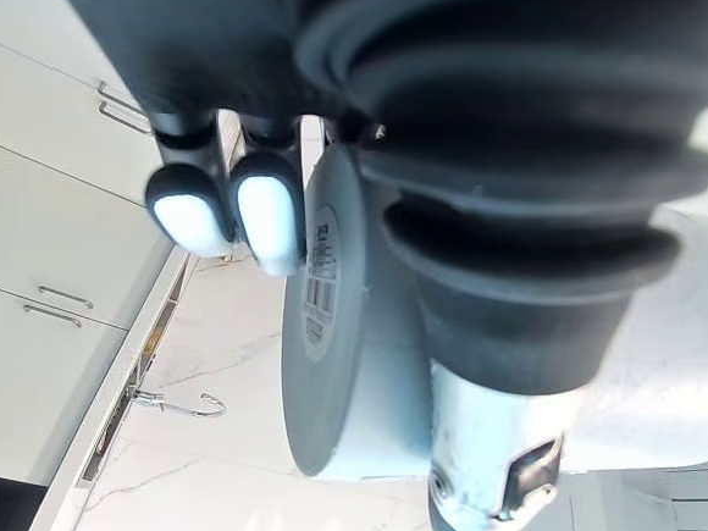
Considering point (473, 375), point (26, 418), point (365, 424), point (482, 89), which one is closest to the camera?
point (482, 89)

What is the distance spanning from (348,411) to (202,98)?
79 mm

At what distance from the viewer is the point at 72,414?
0.871 meters

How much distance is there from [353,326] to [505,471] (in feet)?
0.152

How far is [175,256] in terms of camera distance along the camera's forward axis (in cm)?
108.1

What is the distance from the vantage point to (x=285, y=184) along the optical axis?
102 millimetres

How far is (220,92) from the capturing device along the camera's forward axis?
3.16 inches

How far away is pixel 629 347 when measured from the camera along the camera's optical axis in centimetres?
9.8

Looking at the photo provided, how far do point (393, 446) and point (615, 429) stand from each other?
69 mm

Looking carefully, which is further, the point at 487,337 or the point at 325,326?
the point at 325,326

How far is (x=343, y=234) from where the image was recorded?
10.0 centimetres

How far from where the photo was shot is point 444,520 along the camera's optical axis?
8.7 cm

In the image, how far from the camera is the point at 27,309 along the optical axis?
3.027 ft

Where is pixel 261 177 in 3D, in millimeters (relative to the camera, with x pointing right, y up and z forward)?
(-24, 23, 99)

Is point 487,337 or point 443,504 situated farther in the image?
point 443,504

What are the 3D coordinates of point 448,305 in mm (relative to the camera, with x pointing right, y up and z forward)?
(17, -7, 66)

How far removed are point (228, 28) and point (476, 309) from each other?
6.1cm

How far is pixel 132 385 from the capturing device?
1.068 metres

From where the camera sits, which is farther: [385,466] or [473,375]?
[385,466]

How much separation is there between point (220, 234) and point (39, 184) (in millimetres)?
1237

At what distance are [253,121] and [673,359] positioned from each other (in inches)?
5.19

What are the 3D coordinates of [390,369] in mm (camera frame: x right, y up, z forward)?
(9, -25, 89)

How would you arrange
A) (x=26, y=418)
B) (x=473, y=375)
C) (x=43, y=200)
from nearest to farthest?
(x=473, y=375) → (x=26, y=418) → (x=43, y=200)
